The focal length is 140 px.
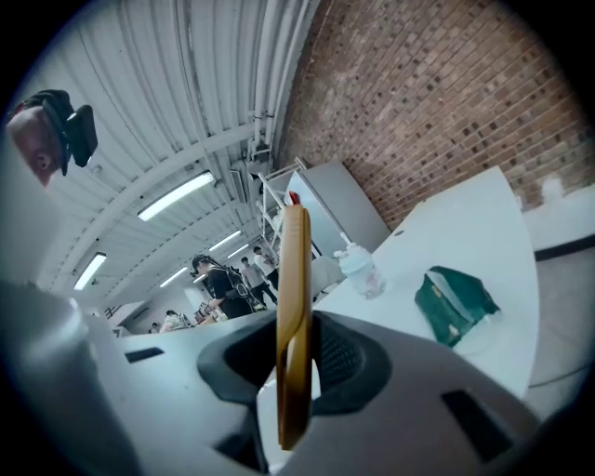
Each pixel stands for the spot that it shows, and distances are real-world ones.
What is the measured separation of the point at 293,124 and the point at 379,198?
149.1cm

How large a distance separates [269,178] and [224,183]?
1.56 metres

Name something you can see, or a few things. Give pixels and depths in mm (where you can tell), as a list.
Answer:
- calculator (294, 278): 84 mm
- green pouch (453, 298)
- clear bottle (360, 270)

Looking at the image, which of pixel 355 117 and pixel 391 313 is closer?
pixel 391 313

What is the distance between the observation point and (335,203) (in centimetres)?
118.0

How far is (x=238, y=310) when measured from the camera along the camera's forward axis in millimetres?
1341

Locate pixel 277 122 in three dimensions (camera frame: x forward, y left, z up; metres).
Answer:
(1.671, 0.297, 1.660)

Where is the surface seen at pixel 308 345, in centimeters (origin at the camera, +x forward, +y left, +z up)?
(7.2, -0.6, -6.5)

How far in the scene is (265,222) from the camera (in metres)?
3.17

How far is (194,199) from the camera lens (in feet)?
7.91

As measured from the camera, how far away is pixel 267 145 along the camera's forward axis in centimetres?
197.7

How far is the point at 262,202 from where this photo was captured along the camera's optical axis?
2.76 m

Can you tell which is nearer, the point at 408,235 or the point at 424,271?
the point at 424,271

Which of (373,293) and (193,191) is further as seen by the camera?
(193,191)

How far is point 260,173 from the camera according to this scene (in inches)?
66.17

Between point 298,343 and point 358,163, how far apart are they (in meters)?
1.56

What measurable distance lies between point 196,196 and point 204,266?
5.723 feet

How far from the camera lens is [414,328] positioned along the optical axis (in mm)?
197
